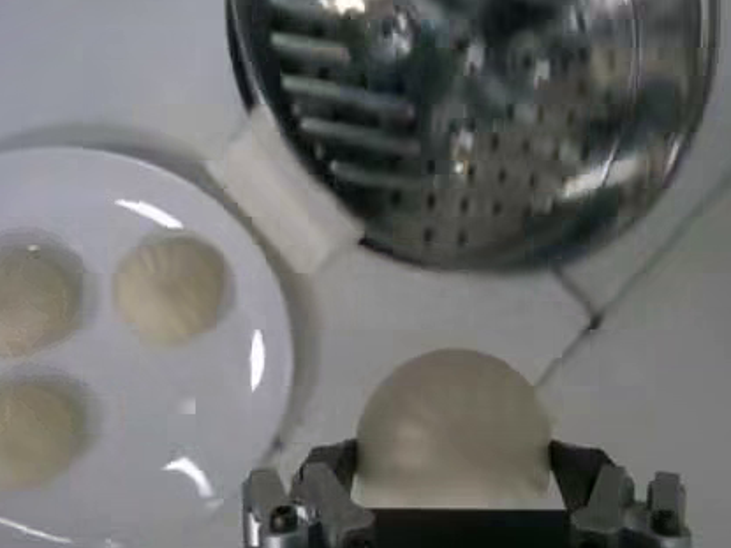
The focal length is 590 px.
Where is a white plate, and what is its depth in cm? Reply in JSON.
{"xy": [187, 402], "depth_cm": 49.0}
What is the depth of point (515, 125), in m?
0.403
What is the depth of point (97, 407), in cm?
46.7
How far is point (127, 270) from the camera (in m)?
0.447
